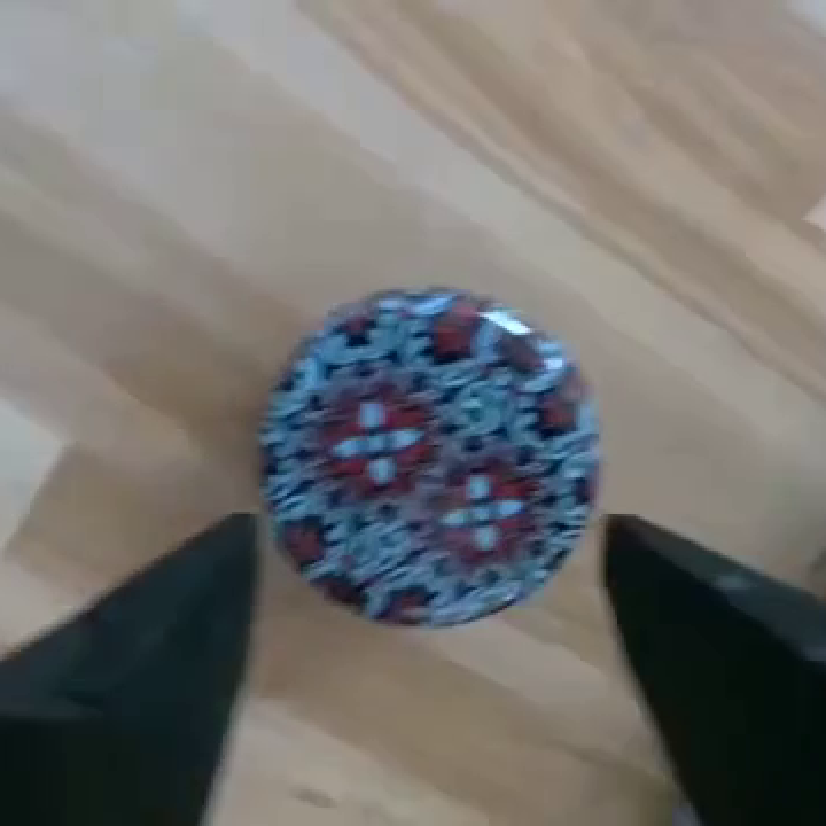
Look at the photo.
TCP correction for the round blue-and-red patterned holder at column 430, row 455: 3 mm to the left / 10 mm up
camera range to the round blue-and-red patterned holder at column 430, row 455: 113 mm
